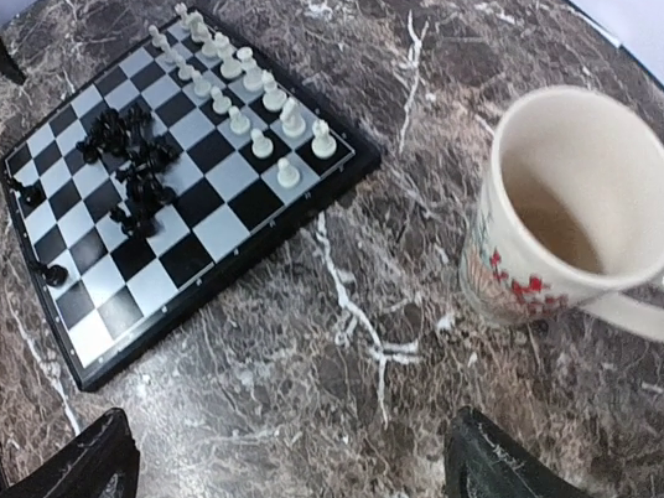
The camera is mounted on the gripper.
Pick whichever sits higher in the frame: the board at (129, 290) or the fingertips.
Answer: The board at (129, 290)
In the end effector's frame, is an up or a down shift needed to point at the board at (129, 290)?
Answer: Down
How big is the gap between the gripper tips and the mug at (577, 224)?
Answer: 19.6 centimeters
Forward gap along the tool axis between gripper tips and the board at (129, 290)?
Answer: 18.1 centimeters
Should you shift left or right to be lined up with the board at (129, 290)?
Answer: Left
